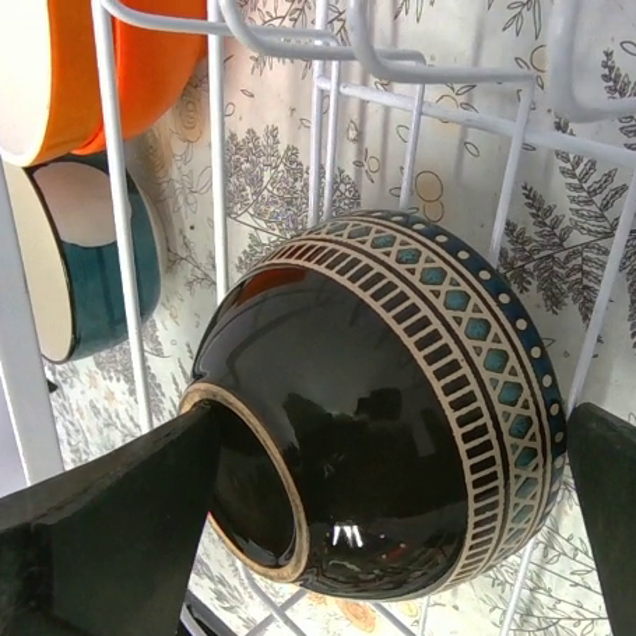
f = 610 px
How far are the gripper fingertips from the dark patterned bowl @ (x=376, y=376) (cm)? Answer in a sentence.
Distance is 3.2 cm.
